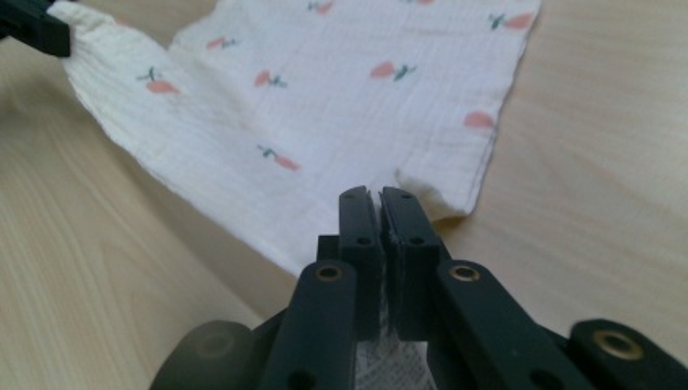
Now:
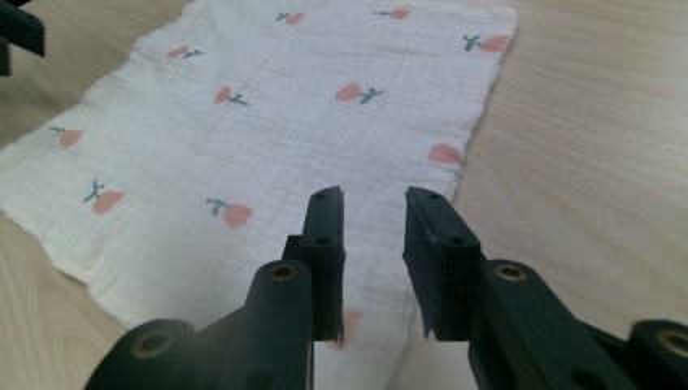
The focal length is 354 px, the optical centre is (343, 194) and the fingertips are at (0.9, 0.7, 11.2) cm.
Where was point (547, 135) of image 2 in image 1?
[576, 103]
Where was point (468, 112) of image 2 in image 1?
[499, 83]
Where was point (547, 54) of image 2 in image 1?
[572, 30]
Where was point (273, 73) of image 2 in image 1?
[308, 57]
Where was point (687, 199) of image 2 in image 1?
out of view
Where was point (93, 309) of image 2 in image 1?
[154, 269]
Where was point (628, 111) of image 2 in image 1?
[658, 81]
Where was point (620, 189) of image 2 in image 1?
[652, 153]
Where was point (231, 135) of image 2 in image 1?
[273, 114]
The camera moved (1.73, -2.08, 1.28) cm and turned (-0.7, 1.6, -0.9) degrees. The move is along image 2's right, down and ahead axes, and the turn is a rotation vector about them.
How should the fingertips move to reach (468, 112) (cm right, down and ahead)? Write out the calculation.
In image 1: (499, 83)
Lens distortion: small
Corrected for the turn = (499, 83) rotated by (0.7, -1.6, 0.9) degrees = (490, 82)
Shift in y = 82 − 112 = -30 px
Pixels from centre = 82 − 194 = -112 px
Depth = (focal length × move down − pixels from centre × move ahead) / shift = (354 × (-2.08) − (-112) × 1.28) / (-30) = (-736.32 − (-143.36)) / (-30) = -592.96 / (-30) = 19.8 cm
Right of the camera = (x − centre x) × depth / focal length = (468 − 343) × 19.8 / 354 = 7.0 cm
Down from the camera = (y − centre y) × depth / focal length = (112 − 194) × 19.8 / 354 = -4.6 cm
Offset = (right, down, depth) − fingertips = (7.0, -4.6, 19.8) − (0.9, 0.7, 11.2) = (6.1, -5.3, 8.6) cm
Would the fingertips close on that exact spot? no
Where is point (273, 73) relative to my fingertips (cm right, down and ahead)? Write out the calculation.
In image 1: (308, 57)
Lens distortion: small
Corrected for the turn = (308, 57) rotated by (0.7, -1.6, 0.9) degrees = (300, 51)
Shift in x = 300 − 273 = 27 px
Pixels from centre = 300 − 343 = -43 px
Depth = (focal length × move right − pixels from centre × move ahead) / shift = (354 × 1.73 − (-43) × 1.28) / 27 = (612.42 − (-55.04)) / 27 = 667.46 / 27 = 24.7 cm
Right of the camera = (x − centre x) × depth / focal length = (273 − 343) × 24.7 / 354 = -4.9 cm
Down from the camera = (y − centre y) × depth / focal length = (73 − 194) × 24.7 / 354 = -8.4 cm
Offset = (right, down, depth) − fingertips = (-4.9, -8.4, 24.7) − (0.9, 0.7, 11.2) = (-5.8, -9.1, 13.5) cm
Would the fingertips close on that exact spot? no
